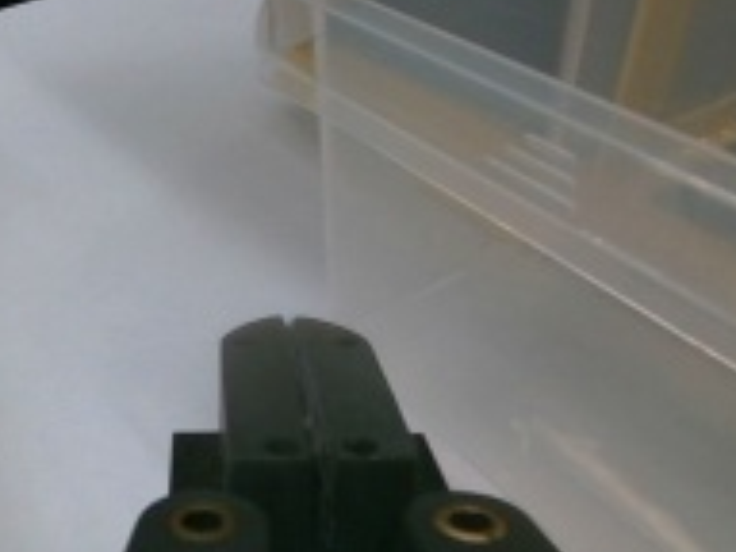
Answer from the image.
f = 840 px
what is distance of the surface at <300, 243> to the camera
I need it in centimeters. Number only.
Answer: 25.2
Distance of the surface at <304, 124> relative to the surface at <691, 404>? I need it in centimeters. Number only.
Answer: 16.6
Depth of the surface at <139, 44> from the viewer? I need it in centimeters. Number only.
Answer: 36.8
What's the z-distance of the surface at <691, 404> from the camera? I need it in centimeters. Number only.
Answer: 20.6
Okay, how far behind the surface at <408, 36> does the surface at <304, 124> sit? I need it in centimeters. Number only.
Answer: 19.2
